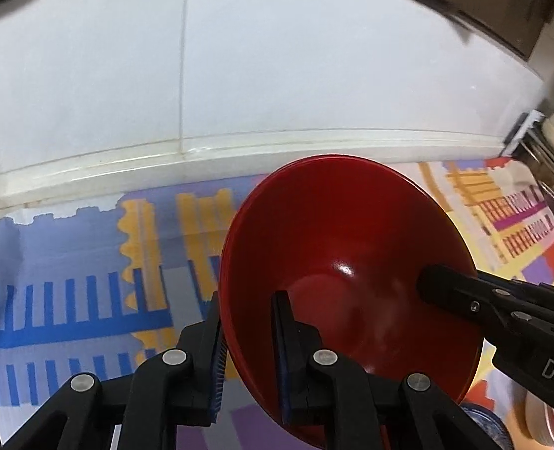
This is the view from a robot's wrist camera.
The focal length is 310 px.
### Find the distance between the white tiled wall located at column 96, row 63 and the camera. Give it in cm. Roughly is fine.
18

### Tell me which of the surface at column 171, row 342 and the red bowl located at column 350, row 262 sits nearer to the lens.
red bowl located at column 350, row 262

### Is the surface at column 374, row 253 more than 6 cm from where the picture was taken? Write 1 for yes and 0 for no.
1

### Between the surface at column 128, row 11 and the surface at column 288, row 406, which is further from where the shot was taken?
surface at column 128, row 11

### Work out how far the surface at column 505, row 186 is from the camera's viewpoint. Give it in cm. Roughly is fine.
50

### From the camera, how far is the surface at column 396, row 199 (cm)? Roughly is fine.
13

### What's the range from the camera to the surface at column 433, row 356 (cm)? Roughly is fine.
12

